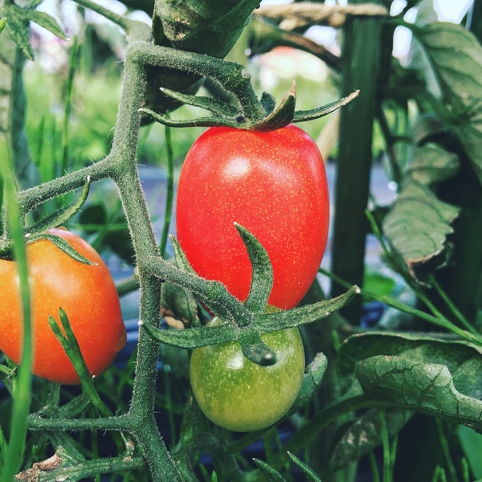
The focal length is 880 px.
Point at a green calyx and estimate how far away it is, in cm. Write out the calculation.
Pixel: (245, 312)
Opposite edges: (140, 322), (359, 292)
Apparent span = √((359 - 140)² + (322 - 292)²) = 221 px
Actual span ≈ 4.5 cm
Depth = focal length × actual span / apparent span = 880 × 4.5 / 221 = 17.9 cm
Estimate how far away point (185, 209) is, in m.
0.202
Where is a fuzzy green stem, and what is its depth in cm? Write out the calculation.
Pixel: (146, 281)
Opposite edges: (127, 56), (156, 480)
Apparent span = √((156 - 127)² + (480 - 56)²) = 425 px
Actual span ≈ 9.1 cm
Depth = focal length × actual span / apparent span = 880 × 9.1 / 425 = 18.8 cm
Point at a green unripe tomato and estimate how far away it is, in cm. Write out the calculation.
Pixel: (247, 381)
Opposite edges: (194, 397), (304, 365)
Apparent span = √((304 - 194)² + (397 - 365)²) = 115 px
Actual span ≈ 2.4 cm
Depth = focal length × actual span / apparent span = 880 × 2.4 / 115 = 18.4 cm
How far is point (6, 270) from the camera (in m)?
0.196
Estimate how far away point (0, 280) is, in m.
0.196
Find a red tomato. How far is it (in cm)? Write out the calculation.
Pixel: (256, 204)
Opposite edges: (230, 128), (285, 308)
Apparent span = √((285 - 230)² + (308 - 128)²) = 188 px
Actual span ≈ 4.2 cm
Depth = focal length × actual span / apparent span = 880 × 4.2 / 188 = 19.7 cm
